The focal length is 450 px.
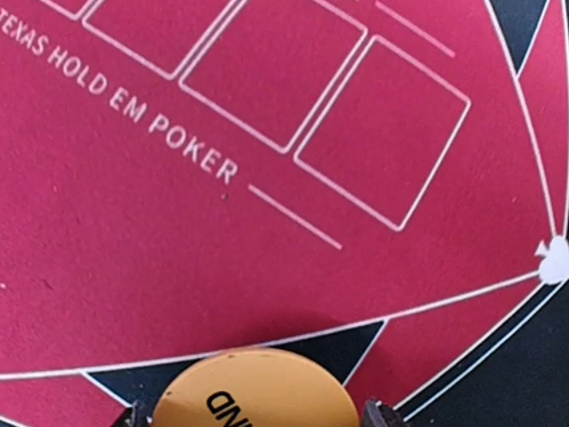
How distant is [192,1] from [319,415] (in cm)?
11.4

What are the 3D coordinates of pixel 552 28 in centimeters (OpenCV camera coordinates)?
(9.6, -6.3, 13.1)

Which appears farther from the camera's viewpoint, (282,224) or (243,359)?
(282,224)

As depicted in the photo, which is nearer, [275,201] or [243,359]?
[243,359]

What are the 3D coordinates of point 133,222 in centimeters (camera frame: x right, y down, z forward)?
(-3.9, 0.3, 11.2)

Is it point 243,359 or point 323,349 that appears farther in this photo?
point 323,349

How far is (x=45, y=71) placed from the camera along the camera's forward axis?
11.3 cm

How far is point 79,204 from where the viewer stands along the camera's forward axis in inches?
4.38

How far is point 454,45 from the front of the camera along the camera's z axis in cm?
12.6

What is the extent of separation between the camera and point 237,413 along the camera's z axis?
93mm

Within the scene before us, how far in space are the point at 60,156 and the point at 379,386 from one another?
0.351 ft

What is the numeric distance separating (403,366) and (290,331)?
0.03m

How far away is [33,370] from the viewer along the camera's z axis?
0.11 m

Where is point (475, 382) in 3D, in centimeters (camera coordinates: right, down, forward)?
(5.6, 5.0, 11.8)

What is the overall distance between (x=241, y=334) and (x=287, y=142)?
0.05 metres

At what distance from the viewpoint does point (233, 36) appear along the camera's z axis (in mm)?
119

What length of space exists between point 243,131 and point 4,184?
0.228 feet

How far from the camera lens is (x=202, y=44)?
0.12m

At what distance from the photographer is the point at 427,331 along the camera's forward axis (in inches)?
4.65

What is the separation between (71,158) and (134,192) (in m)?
0.02

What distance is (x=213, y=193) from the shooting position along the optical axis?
115mm
